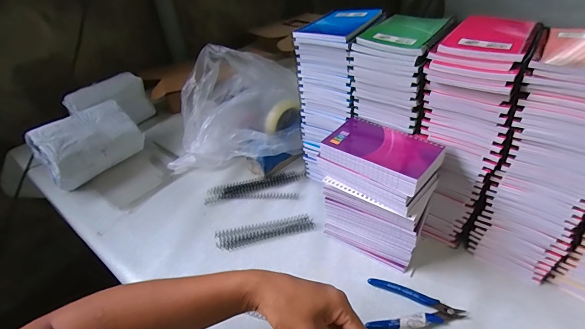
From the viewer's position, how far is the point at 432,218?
1.553 feet

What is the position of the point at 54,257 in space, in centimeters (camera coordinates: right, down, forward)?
(-78.5, 30.5, 97.0)

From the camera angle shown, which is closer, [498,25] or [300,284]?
[300,284]

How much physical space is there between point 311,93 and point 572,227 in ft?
1.195

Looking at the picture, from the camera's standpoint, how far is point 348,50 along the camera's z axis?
397mm

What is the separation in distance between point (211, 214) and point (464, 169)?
40.8 centimetres

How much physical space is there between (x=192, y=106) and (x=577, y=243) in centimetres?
64.7

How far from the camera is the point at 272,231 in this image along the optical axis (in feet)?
1.698

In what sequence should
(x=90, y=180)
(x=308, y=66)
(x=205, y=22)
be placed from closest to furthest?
(x=308, y=66), (x=90, y=180), (x=205, y=22)

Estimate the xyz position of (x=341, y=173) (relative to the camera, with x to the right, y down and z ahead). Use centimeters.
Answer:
(6.4, 1.3, 41.4)

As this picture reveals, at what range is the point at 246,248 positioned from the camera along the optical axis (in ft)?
1.638

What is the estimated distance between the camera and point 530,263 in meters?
0.413

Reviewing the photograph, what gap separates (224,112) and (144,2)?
0.876 metres

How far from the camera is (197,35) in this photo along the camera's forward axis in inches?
45.87

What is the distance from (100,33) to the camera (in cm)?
98.4

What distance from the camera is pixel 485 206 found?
0.414 meters

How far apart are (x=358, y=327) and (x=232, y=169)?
1.391 feet

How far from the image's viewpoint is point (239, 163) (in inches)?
25.63

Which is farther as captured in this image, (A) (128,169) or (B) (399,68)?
(A) (128,169)

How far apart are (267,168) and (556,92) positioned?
0.438 meters

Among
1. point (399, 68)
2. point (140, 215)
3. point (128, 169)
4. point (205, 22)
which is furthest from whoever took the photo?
point (205, 22)

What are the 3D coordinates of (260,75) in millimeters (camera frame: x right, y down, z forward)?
(-73, -199, 697)
